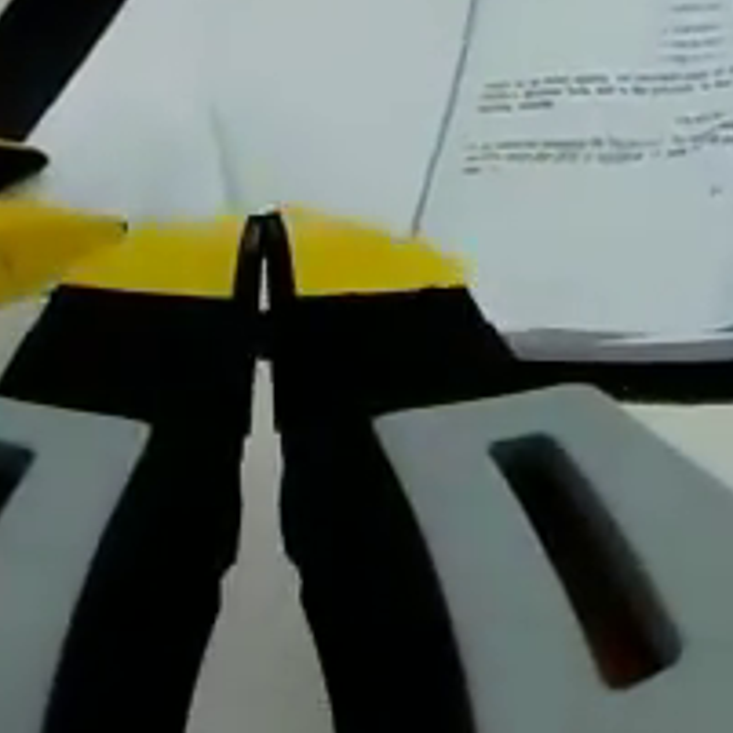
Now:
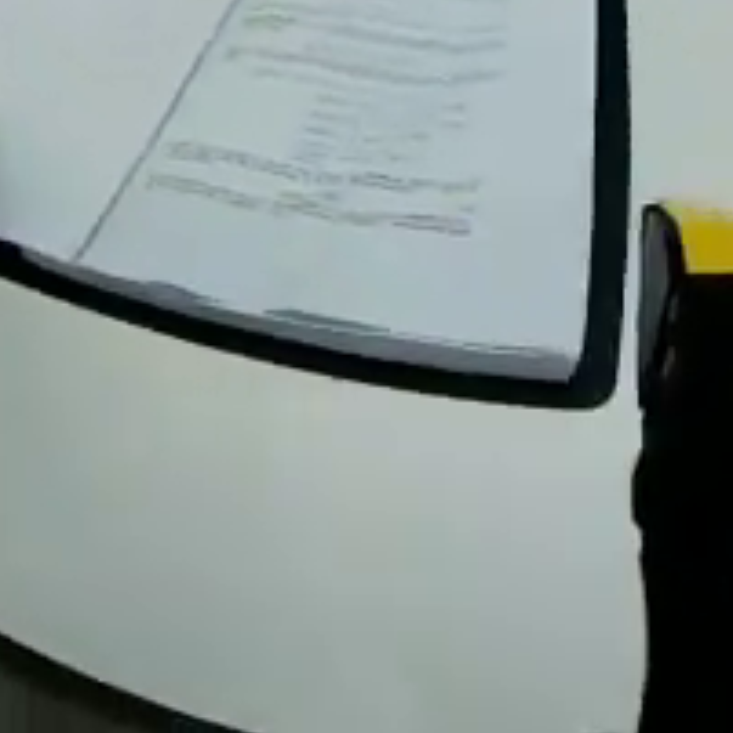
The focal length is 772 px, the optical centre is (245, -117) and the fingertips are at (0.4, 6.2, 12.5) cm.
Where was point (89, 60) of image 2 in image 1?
out of view
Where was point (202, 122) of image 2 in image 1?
[519, 43]
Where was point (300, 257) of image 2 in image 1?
out of view
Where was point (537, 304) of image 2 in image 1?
out of view
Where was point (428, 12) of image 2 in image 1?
out of view
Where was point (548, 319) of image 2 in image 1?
out of view
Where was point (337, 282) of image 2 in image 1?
out of view
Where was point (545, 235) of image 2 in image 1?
out of view
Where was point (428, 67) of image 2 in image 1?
out of view
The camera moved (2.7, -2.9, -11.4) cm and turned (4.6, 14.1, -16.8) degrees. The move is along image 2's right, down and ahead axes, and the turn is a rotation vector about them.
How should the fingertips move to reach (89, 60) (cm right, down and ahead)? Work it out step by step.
Same point in image 1: out of view, so can't triangulate
Depth by eye ≈ 37.9 cm
Right of the camera ≈ -7.9 cm
Down from the camera ≈ 9.0 cm
Offset = (right, down, depth) − fingertips = (-7.9, 9.0, 37.9) − (0.4, 6.2, 12.5) = (-8.3, 2.8, 25.4) cm
Is that point where the fingertips would close? no
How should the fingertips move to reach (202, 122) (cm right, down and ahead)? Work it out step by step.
Same point in image 1: (519, 43)
Lens distortion: too large to triangulate
Depth by eye ≈ 32.5 cm
Right of the camera ≈ -1.9 cm
Down from the camera ≈ 10.4 cm
Offset = (right, down, depth) − fingertips = (-1.9, 10.4, 32.5) − (0.4, 6.2, 12.5) = (-2.3, 4.2, 20.0) cm
Is that point where the fingertips would close? no
